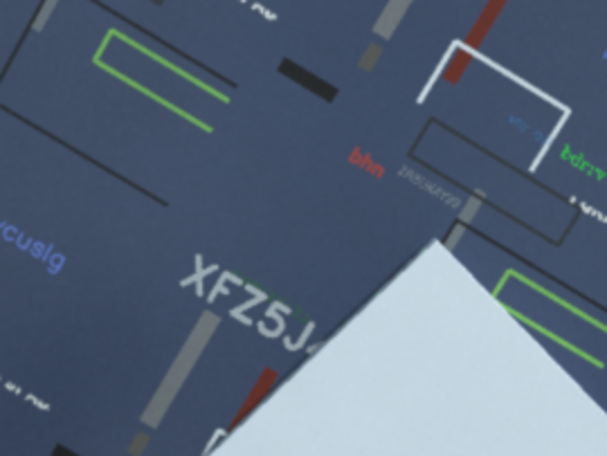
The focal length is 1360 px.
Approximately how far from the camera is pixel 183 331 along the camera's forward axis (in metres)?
0.163

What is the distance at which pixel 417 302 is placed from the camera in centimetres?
15.7

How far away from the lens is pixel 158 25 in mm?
158

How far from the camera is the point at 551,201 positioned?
15.9cm

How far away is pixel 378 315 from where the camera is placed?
0.518 ft

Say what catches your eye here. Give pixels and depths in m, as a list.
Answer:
- book (273, 122): 0.159 m

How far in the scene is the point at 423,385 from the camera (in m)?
0.159

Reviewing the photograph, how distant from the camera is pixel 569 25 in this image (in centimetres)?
15.6

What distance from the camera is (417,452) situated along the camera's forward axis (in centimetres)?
16.0
